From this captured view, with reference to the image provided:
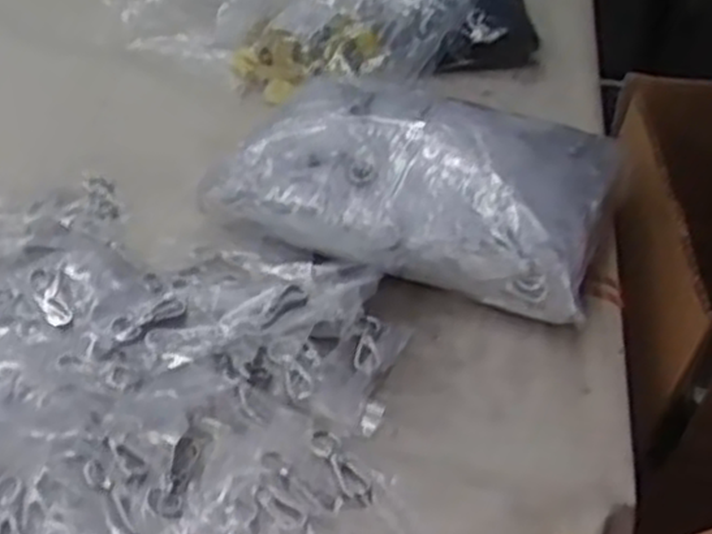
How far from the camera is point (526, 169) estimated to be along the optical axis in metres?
0.567

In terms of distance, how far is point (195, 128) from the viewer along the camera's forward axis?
2.344 feet

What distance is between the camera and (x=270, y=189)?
23.42 inches

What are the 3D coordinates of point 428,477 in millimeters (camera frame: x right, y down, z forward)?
(37, 107, 467)

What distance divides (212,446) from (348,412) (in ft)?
0.262

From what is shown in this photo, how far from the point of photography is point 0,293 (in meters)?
0.525

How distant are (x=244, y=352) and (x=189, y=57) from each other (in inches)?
14.37

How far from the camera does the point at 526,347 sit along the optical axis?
1.784 feet

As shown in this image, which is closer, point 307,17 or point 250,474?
point 250,474

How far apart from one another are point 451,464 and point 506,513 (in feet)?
0.140

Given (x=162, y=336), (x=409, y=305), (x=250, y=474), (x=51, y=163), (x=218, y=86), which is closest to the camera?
(x=250, y=474)

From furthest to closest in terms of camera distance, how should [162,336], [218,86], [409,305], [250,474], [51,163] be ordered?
[218,86], [51,163], [409,305], [162,336], [250,474]

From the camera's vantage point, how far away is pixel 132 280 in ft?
1.791

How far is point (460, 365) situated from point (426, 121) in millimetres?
163

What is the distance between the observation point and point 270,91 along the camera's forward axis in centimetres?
75.0

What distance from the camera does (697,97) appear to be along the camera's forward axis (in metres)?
0.697

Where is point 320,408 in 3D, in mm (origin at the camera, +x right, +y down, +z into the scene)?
(-19, 76, 494)

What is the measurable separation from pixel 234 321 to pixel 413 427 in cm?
12.0

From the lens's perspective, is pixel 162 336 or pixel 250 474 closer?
pixel 250 474

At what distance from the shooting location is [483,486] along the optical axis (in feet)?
1.516

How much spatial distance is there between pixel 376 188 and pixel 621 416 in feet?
0.654

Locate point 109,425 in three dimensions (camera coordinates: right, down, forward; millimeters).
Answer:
(-122, 78, 450)

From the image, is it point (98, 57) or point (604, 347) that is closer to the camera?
point (604, 347)
